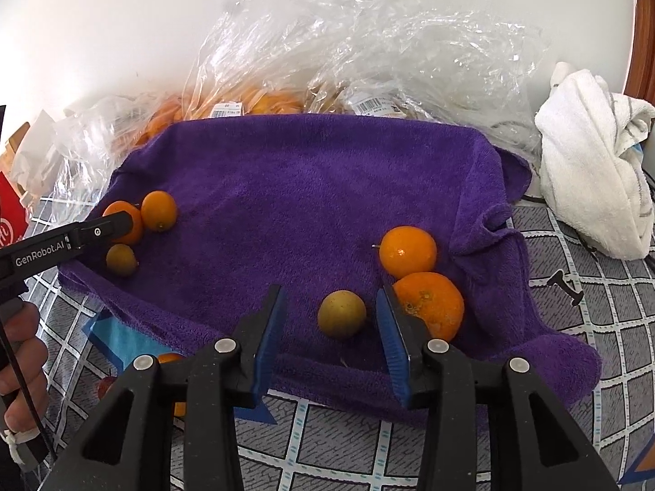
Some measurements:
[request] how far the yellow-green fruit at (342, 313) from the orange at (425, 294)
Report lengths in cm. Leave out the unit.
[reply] 4.1
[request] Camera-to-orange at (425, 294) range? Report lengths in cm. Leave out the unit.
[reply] 12.0
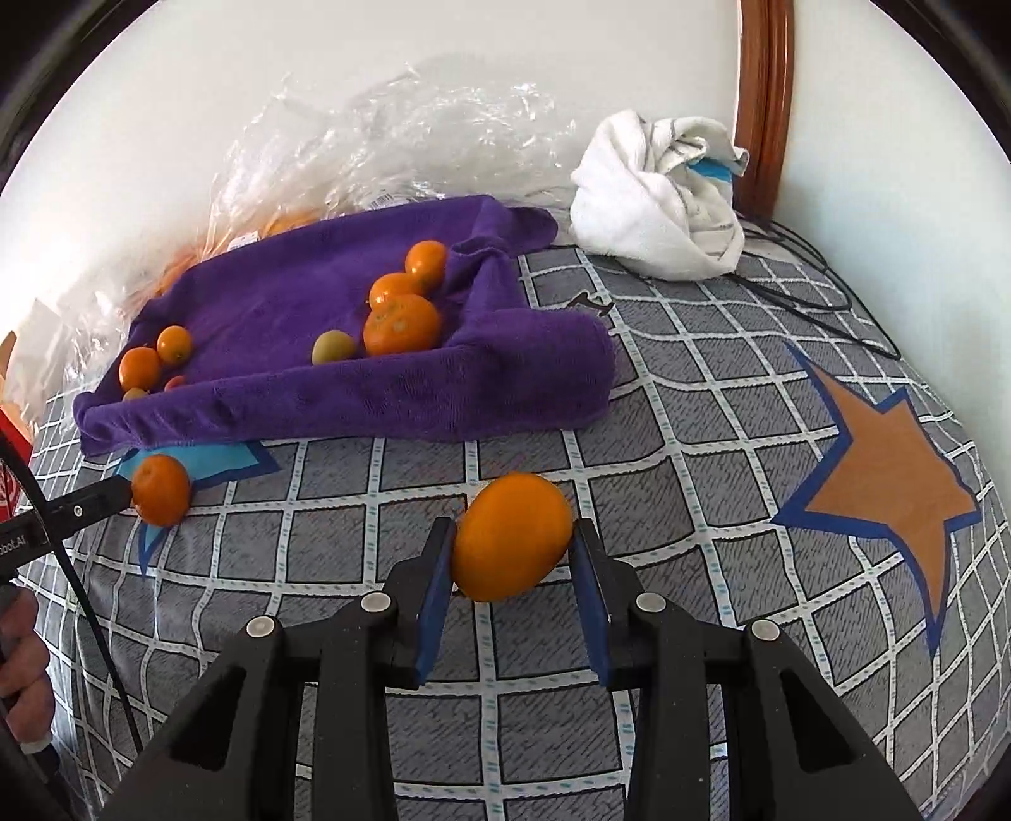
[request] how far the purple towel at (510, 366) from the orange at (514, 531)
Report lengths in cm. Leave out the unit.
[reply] 7.3
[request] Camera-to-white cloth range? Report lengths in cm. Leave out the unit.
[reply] 20.5
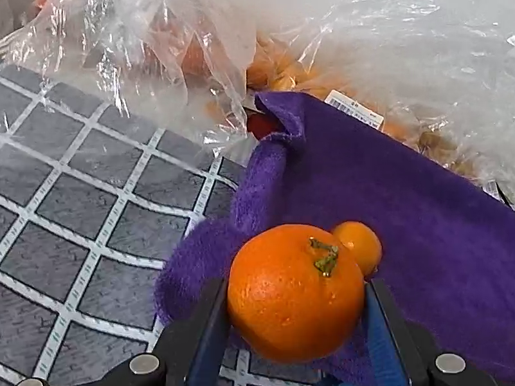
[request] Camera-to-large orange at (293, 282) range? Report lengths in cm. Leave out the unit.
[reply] 10.2
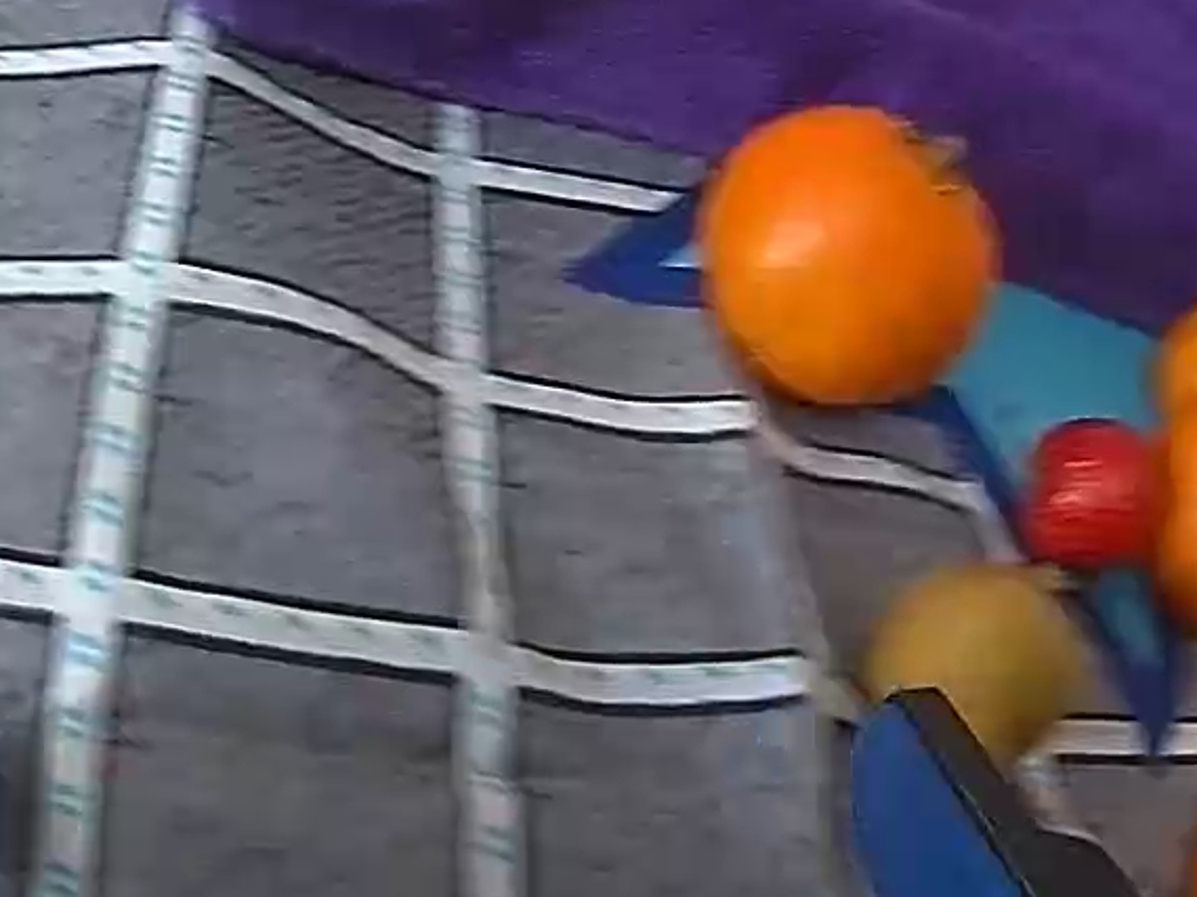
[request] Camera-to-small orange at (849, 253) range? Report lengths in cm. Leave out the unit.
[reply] 16.1
